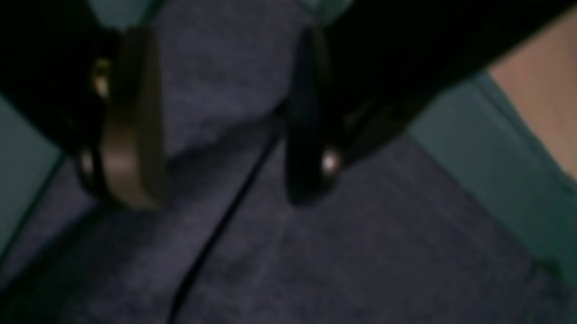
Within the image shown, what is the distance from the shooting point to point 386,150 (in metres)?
0.286

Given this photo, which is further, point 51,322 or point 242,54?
point 242,54

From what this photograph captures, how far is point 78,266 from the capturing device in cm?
15.2

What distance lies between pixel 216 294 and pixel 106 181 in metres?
0.123

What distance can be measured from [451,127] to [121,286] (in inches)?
10.57

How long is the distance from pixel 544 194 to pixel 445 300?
172 mm

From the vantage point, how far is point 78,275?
151mm

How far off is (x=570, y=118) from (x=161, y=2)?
0.435m

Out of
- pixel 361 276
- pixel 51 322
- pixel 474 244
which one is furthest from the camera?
pixel 474 244

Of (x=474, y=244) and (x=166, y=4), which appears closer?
(x=166, y=4)

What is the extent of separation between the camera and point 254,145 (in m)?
0.214

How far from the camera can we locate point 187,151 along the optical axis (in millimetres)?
188

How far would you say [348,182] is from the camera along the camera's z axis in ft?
0.852

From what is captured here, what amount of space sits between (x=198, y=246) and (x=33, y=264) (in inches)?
2.64

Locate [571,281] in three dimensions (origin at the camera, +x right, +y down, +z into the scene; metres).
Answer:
(0.228, 0.095, 0.407)

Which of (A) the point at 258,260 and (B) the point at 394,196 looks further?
(B) the point at 394,196

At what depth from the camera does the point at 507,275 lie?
1.130 feet

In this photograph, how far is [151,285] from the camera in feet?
0.552

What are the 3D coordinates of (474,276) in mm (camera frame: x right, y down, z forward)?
(122, 75, 320)

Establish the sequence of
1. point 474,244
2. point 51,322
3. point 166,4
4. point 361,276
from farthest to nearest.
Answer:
point 474,244 > point 361,276 > point 166,4 > point 51,322

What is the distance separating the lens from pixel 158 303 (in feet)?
0.556

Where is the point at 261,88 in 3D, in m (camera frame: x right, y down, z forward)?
(-0.013, -0.040, 0.223)
